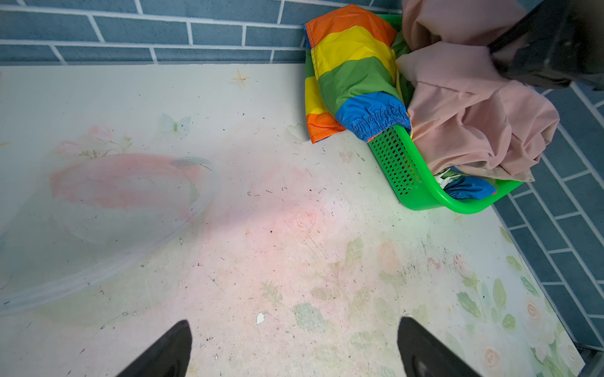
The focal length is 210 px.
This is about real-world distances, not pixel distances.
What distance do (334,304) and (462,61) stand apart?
0.342 m

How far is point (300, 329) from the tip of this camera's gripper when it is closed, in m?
0.211

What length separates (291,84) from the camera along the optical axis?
0.419 m

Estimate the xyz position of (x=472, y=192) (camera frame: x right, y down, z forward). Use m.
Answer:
(0.267, -0.015, 0.317)

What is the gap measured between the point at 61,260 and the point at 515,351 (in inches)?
26.75

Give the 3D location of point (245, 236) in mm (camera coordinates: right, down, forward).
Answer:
(-68, 44, 295)

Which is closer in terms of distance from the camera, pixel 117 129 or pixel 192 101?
pixel 117 129

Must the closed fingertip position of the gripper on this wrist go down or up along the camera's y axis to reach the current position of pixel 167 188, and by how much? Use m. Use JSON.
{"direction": "up", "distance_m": 0.070}

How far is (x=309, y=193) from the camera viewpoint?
0.348 m

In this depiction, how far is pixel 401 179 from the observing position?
35.9cm

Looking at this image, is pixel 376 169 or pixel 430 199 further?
pixel 376 169

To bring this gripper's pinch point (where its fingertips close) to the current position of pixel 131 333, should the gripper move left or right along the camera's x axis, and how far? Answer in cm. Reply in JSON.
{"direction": "left", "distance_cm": 17.5}

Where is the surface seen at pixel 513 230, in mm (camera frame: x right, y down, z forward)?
(515, 60, 496)

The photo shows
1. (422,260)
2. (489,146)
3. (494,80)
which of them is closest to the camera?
(494,80)

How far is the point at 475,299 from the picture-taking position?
377 mm

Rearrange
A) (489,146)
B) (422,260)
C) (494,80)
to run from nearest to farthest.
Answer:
(494,80), (489,146), (422,260)

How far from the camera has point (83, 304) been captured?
0.733 ft

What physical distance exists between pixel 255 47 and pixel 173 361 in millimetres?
478

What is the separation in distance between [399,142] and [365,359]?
30.0cm

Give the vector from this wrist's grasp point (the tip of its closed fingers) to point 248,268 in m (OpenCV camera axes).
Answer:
(-0.061, 0.031, 0.189)

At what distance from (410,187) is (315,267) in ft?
0.656

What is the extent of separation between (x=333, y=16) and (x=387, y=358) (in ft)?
1.661

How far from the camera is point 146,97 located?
1.051 ft

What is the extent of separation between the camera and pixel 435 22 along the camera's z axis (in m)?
0.294

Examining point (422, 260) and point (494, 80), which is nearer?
point (494, 80)

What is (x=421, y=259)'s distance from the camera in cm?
37.0

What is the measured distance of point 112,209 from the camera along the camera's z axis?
0.259 m
